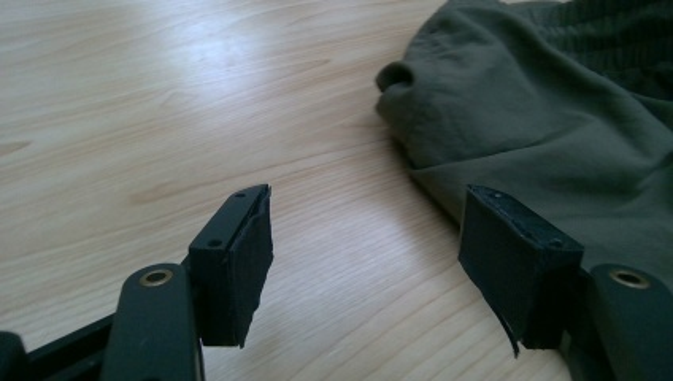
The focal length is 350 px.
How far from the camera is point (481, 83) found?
173 mm

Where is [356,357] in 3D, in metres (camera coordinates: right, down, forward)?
(0.008, 0.068, 0.140)

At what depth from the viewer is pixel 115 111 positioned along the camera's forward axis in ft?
0.616

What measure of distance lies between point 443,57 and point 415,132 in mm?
44

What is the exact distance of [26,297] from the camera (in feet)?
0.436

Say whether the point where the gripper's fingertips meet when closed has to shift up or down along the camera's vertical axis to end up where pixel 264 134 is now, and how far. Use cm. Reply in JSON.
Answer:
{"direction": "up", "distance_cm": 4.0}

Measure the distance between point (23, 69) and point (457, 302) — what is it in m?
0.266

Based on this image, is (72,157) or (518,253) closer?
(518,253)

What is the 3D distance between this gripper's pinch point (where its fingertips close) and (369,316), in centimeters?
5.9

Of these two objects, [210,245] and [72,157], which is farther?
[72,157]

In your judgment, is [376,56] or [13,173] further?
[376,56]

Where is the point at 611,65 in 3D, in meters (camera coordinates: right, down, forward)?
(0.160, -0.073, 0.198)

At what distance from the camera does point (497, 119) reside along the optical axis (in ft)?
0.553

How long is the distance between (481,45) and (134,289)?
190 millimetres

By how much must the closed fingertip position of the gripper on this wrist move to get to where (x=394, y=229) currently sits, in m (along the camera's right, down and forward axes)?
(0.020, 0.012, 0.062)

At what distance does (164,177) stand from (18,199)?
0.060 meters

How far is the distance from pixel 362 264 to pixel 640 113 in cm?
15.1

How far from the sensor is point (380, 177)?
0.192 m

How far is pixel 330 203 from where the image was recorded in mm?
177

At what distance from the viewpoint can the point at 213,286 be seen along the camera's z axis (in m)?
0.073

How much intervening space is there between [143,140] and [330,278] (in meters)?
0.122

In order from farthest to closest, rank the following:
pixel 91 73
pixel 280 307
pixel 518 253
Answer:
pixel 91 73, pixel 280 307, pixel 518 253

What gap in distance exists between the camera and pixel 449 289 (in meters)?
0.162

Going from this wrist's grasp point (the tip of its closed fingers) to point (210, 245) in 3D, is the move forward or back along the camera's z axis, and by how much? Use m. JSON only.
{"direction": "back", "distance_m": 0.039}

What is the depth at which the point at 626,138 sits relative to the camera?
0.535ft

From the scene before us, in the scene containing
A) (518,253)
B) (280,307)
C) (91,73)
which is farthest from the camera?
(91,73)

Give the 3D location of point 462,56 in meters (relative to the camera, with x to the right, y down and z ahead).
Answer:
(0.066, -0.070, 0.179)
